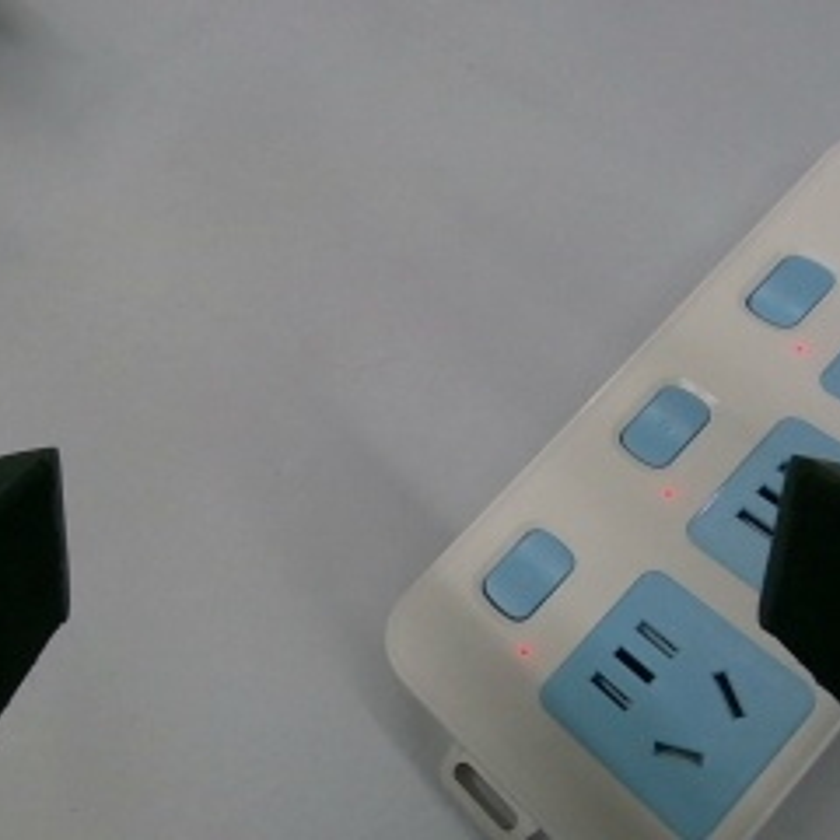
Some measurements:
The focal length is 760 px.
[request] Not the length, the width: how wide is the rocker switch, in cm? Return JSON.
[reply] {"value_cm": 1.1}
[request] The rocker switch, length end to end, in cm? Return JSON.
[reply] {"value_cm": 1.8}
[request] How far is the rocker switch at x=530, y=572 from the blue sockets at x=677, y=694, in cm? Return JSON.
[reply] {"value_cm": 3.3}
